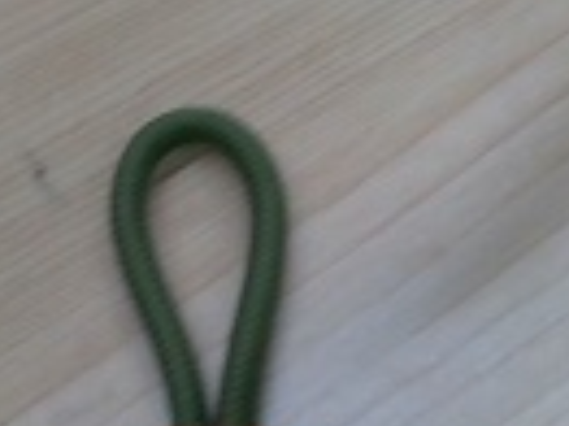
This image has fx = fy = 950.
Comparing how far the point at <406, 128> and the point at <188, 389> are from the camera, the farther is the point at <406, 128>.
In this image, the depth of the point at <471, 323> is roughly 6.8 in.
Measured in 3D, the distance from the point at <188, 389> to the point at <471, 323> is 2.1 in.
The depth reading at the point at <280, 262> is 6.8 in.
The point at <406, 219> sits 7.2 in from the camera.
